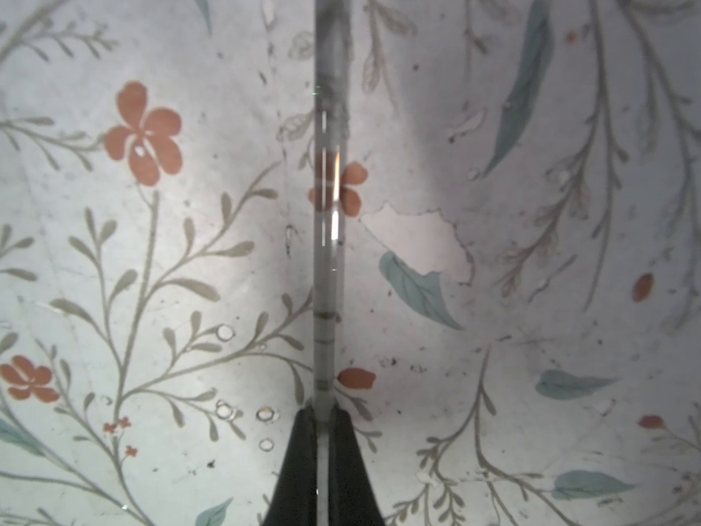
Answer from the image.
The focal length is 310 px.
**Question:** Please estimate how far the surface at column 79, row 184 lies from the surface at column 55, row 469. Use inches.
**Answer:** approx. 3.6 in

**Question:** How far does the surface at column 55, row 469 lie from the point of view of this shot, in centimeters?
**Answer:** approx. 9.7 cm

